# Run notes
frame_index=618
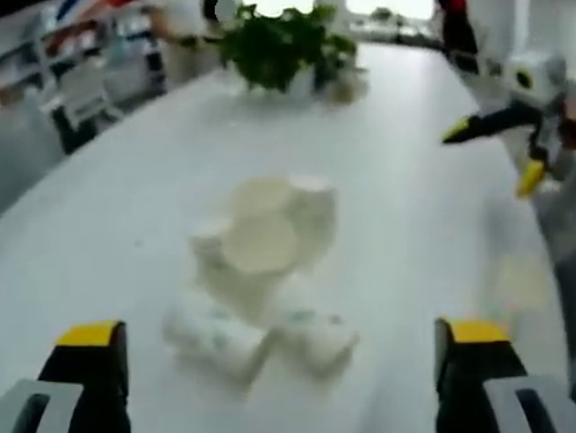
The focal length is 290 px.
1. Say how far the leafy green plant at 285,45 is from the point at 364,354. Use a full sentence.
As the crow flies, the leafy green plant at 285,45 to the point at 364,354 is 631 millimetres.
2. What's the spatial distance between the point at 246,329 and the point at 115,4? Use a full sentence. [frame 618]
The distance of the point at 246,329 from the point at 115,4 is about 5881 millimetres.
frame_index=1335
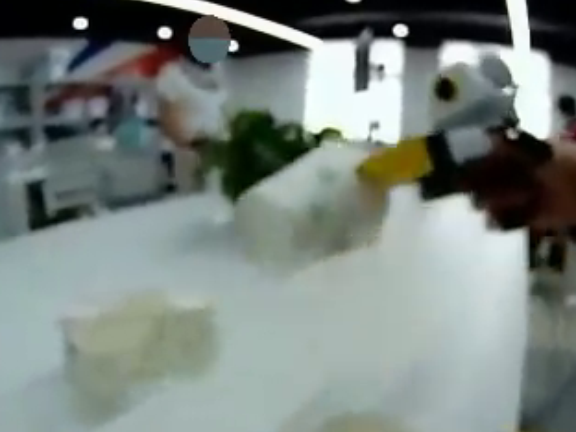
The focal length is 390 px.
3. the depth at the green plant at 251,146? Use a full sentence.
The green plant at 251,146 has a depth from the camera of 819 millimetres.
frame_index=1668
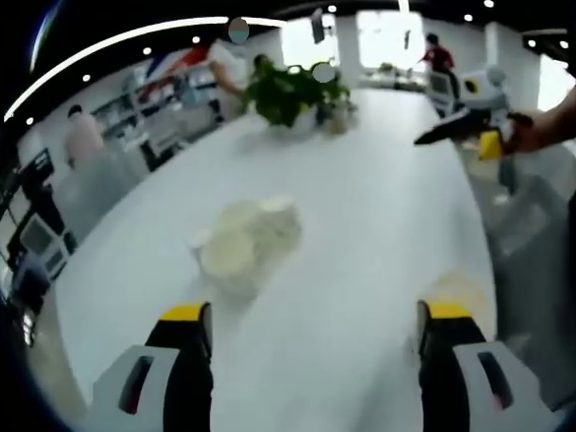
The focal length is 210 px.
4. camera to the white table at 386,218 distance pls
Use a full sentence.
From where the picture was taken, the white table at 386,218 is about 354 millimetres away.
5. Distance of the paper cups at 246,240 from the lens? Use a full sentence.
From where the picture was taken, the paper cups at 246,240 are about 279 millimetres away.
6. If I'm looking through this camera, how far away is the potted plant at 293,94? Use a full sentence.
The potted plant at 293,94 sits 589 millimetres from the camera.
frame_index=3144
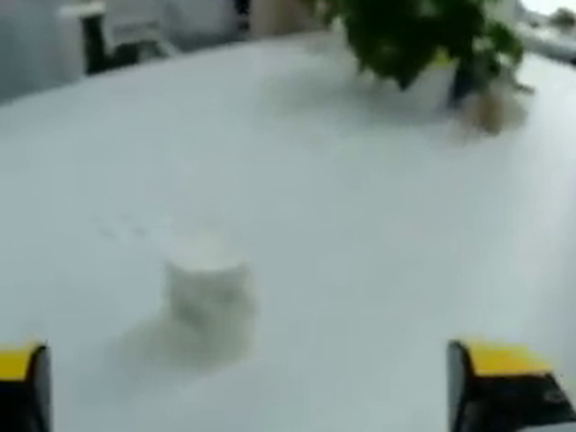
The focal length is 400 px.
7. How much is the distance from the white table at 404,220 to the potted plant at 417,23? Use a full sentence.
The straight-line distance between the white table at 404,220 and the potted plant at 417,23 is 341 millimetres.
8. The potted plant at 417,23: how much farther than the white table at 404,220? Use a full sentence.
The depth of the potted plant at 417,23 exceeds that of the white table at 404,220 by 134 millimetres.
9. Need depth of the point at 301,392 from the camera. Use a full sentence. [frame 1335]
From where the picture was taken, the point at 301,392 is about 394 millimetres away.
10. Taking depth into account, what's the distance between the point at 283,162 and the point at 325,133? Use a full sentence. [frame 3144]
The estimated distance from the point at 325,133 to the point at 283,162 is 118 millimetres.
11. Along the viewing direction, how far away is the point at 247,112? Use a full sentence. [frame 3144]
The camera's distance to the point at 247,112 comes out to 664 millimetres.
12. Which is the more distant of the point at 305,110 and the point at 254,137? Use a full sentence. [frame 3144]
Measured from the camera, the farther of the point at 305,110 and the point at 254,137 is the point at 305,110.
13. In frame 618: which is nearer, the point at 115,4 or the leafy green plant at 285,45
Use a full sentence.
Of the two, the point at 115,4 and the leafy green plant at 285,45, the one nearest the camera is the leafy green plant at 285,45.
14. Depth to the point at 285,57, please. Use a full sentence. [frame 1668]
The point at 285,57 lies at roughly 4114 millimetres from the camera.
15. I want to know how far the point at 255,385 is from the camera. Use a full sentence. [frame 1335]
The distance between the lens and the point at 255,385 is 401 millimetres.
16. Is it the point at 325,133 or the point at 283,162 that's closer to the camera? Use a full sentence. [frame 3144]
Out of the point at 325,133 and the point at 283,162, closest to the camera is the point at 283,162.
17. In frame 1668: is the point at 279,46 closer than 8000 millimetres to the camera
yes
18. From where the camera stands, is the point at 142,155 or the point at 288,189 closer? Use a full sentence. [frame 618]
Of the point at 142,155 and the point at 288,189, the one in front from the camera's view is the point at 288,189.
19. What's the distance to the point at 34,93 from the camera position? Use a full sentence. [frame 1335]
The range from the camera to the point at 34,93 is 4144 millimetres.
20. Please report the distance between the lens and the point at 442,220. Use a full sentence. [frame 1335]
The estimated depth of the point at 442,220 from the camera is 1298 millimetres.
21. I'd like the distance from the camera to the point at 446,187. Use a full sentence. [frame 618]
Looking through the camera, the point at 446,187 is about 434 millimetres away.
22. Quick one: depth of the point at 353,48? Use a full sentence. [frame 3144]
The camera's distance to the point at 353,48 comes out to 692 millimetres.
